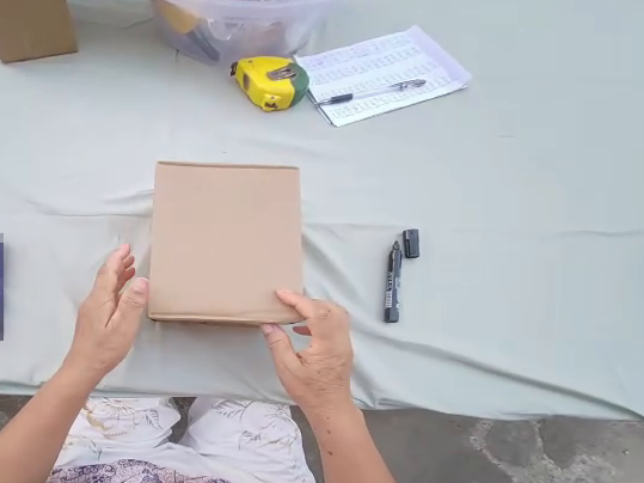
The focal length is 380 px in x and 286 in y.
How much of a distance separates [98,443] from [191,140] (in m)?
0.519

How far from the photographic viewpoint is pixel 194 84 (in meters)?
0.576

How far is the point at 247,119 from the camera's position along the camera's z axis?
578 millimetres

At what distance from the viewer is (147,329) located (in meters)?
0.394

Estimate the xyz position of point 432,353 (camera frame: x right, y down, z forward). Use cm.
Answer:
(12.7, 17.7, 51.0)

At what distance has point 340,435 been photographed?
0.322 m

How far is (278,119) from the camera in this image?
1.950 feet

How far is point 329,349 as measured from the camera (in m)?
0.340

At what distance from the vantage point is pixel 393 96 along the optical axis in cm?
66.6

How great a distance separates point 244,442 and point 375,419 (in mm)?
583

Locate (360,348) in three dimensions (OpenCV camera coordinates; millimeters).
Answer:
(47, 166, 479)

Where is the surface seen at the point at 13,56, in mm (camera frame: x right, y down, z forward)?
(-399, -336, 483)

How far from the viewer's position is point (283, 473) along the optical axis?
392 mm

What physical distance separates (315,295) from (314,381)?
0.582 feet

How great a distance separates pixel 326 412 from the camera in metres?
0.324
